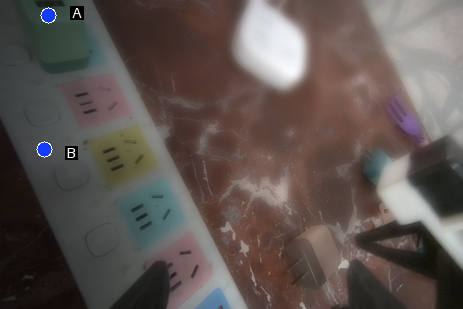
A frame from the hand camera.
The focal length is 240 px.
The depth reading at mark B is 144 millimetres.
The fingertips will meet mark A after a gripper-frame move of 113 millimetres left, 87 millimetres up and 82 millimetres forward.
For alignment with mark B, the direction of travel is left.
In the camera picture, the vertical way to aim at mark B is up.
